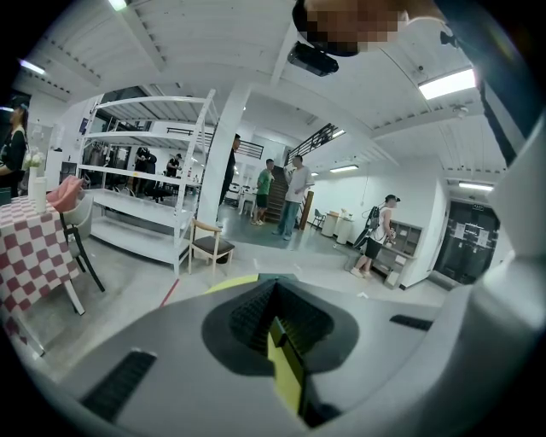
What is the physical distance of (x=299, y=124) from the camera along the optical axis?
498.1 centimetres

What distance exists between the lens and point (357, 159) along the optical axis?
3.225 metres

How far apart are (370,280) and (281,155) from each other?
6511 mm

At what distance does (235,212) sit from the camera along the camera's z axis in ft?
12.799

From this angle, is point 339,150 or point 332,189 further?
point 332,189

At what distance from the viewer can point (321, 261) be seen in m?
2.228

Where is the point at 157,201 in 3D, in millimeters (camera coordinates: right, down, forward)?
(-2349, -341, 2084)

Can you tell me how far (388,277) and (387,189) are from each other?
207.5 centimetres

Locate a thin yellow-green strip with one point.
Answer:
(285,381)

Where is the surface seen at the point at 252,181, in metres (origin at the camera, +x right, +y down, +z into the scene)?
(-0.967, -1.720, 5.906)

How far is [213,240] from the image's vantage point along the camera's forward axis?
1.409m

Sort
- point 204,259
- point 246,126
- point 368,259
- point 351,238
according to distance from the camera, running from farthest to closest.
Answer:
point 246,126, point 351,238, point 368,259, point 204,259

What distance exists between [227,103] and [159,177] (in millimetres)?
1279

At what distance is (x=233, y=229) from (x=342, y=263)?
227.0cm

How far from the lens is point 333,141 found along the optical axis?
2840mm

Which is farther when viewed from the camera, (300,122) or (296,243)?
(300,122)

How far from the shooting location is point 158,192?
2.018 meters

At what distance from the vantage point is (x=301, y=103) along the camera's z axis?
1579 mm
